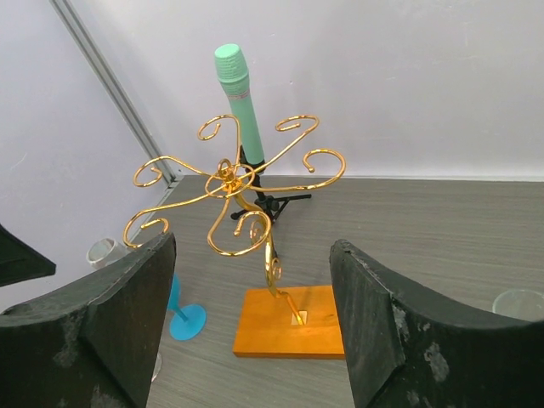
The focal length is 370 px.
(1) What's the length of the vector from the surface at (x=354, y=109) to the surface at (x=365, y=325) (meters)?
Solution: 0.696
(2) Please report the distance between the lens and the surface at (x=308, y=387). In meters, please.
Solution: 0.528
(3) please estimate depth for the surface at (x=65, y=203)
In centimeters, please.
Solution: 84.8
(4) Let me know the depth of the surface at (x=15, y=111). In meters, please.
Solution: 0.740
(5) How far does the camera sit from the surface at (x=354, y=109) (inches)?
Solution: 29.4
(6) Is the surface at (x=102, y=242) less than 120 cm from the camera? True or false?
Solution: True
